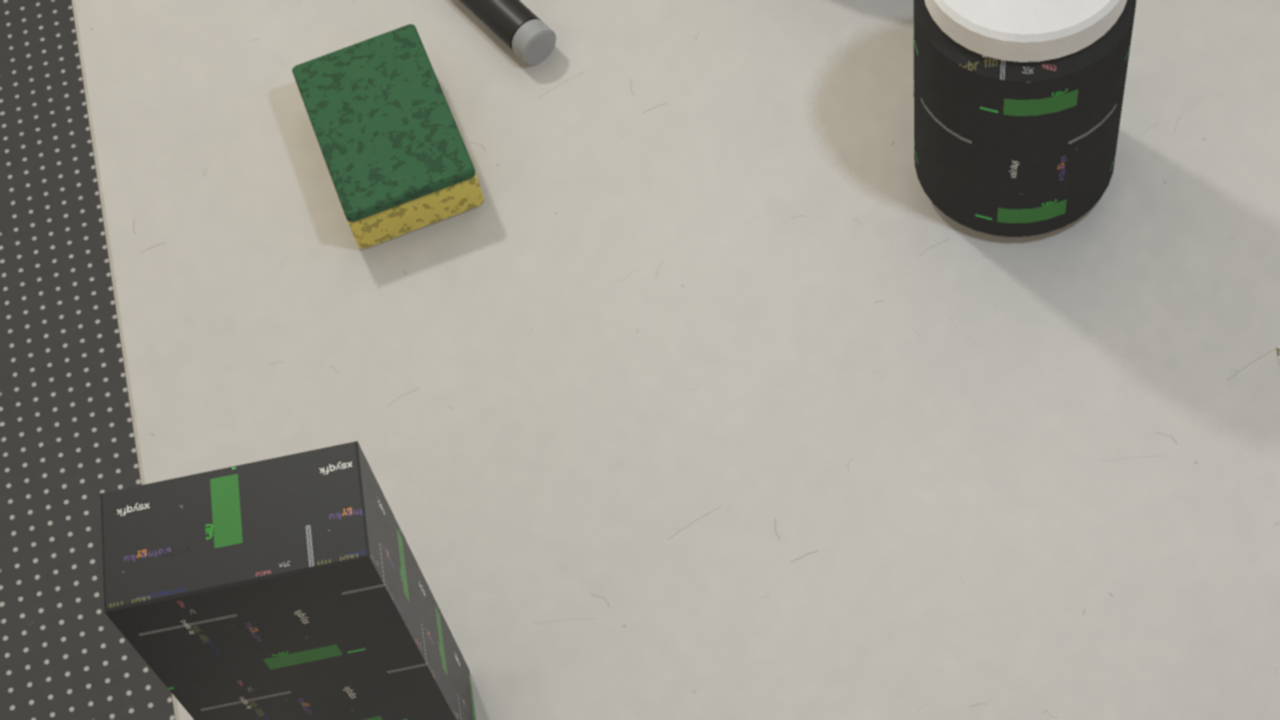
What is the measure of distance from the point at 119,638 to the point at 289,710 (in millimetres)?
972

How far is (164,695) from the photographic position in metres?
1.57

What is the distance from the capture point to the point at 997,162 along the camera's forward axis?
2.600 ft

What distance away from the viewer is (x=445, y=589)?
79.0 cm

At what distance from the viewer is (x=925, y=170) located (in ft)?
2.74

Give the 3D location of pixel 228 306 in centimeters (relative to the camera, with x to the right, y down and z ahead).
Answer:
(-17.3, -2.2, 86.8)

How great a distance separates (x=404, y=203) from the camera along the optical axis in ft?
2.82

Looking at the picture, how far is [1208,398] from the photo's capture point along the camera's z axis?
2.603 feet

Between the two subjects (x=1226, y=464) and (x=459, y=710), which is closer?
(x=459, y=710)

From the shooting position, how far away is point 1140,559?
2.503 ft

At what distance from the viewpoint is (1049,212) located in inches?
32.30

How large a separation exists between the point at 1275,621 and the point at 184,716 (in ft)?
1.32

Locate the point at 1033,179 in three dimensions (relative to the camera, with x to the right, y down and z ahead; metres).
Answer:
(0.152, -0.070, 0.799)

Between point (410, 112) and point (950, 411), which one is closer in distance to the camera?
point (950, 411)

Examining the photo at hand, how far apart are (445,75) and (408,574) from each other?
1.049ft

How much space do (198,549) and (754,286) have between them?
0.31m

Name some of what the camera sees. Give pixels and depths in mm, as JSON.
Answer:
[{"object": "box", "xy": [280, 594], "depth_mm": 606}]

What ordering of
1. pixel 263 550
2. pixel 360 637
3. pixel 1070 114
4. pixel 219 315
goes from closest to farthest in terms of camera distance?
pixel 263 550 < pixel 360 637 < pixel 1070 114 < pixel 219 315
